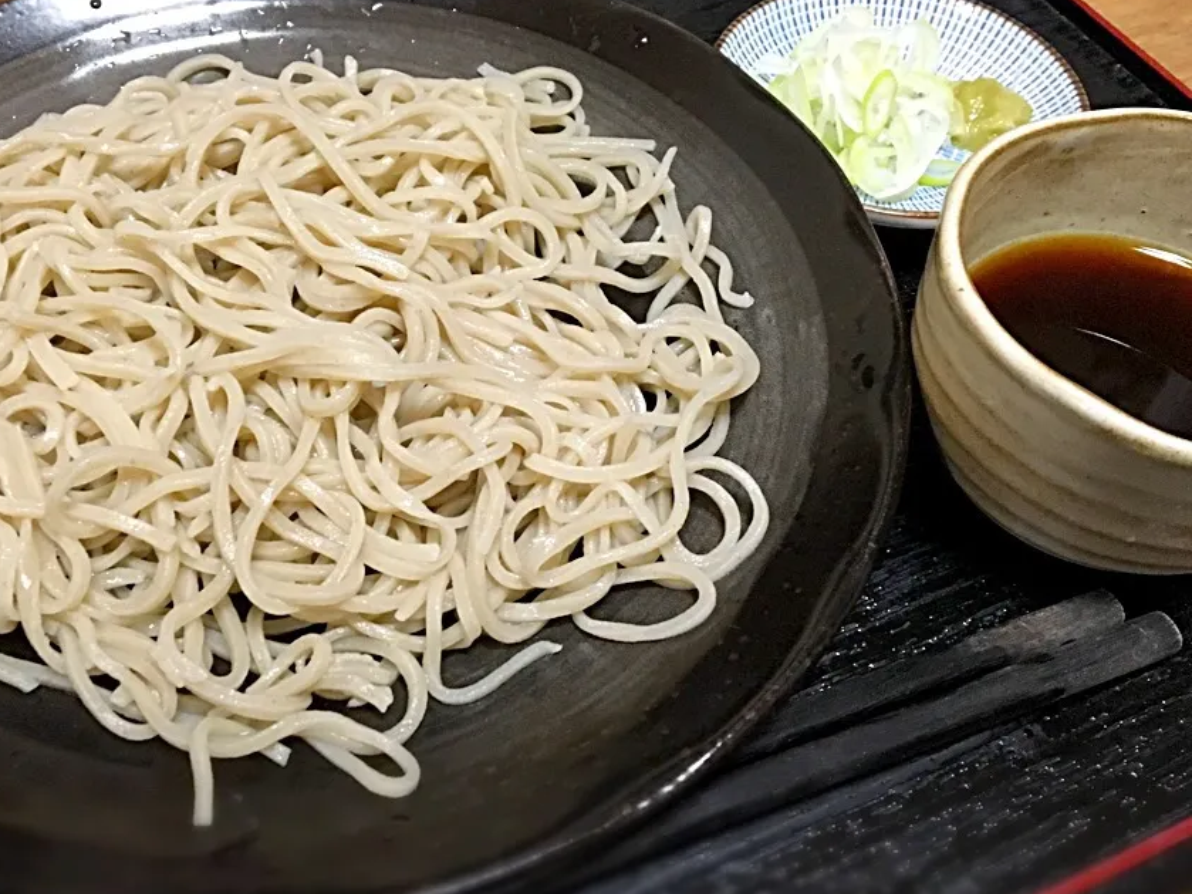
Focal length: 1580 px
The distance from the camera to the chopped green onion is 39.5 cm.
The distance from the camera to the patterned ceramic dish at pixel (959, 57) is 42.0 cm.
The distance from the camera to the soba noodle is 32.5 cm.
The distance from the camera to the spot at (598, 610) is 31.0 cm.
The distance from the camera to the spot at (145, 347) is 33.0 cm.
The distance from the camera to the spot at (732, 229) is 35.7 cm.
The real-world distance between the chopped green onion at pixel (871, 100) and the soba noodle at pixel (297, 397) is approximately 16.9 cm.
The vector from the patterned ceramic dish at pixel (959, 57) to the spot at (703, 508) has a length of 17.0 cm.
